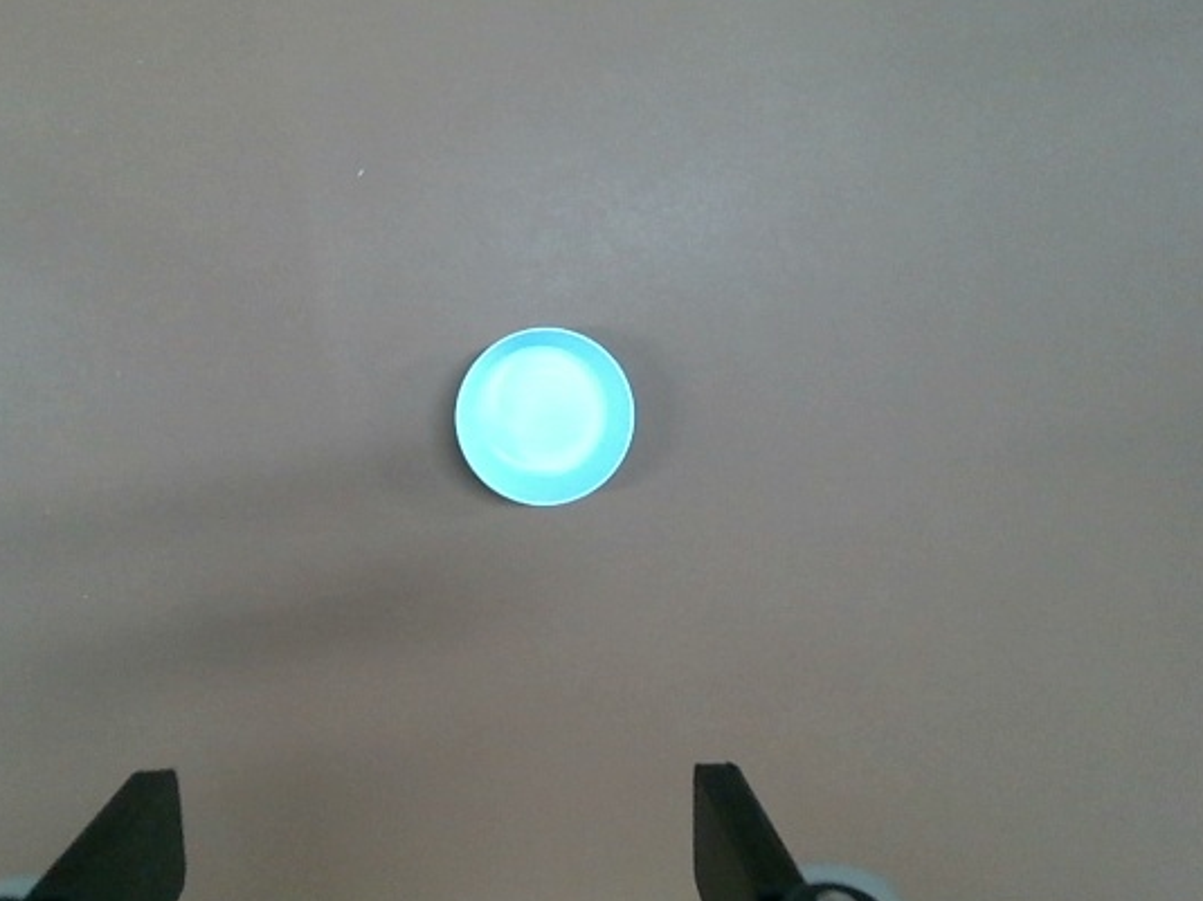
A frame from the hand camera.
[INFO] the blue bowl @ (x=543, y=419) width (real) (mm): 125
